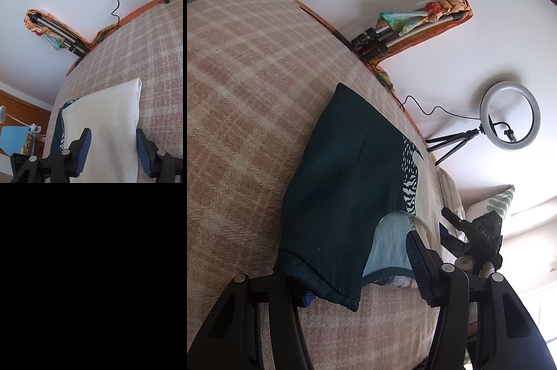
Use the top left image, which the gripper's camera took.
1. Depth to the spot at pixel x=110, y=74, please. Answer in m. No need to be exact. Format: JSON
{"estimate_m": 0.21}
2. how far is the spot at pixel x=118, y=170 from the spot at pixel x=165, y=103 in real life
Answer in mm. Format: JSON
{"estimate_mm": 88}
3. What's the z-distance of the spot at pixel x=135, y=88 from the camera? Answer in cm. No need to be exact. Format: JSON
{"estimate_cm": 13}
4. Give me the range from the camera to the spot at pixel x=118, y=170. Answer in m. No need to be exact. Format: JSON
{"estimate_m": 0.10}
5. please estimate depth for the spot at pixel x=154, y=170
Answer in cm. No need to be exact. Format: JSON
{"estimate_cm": 5}
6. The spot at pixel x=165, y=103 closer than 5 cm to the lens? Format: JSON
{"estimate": false}
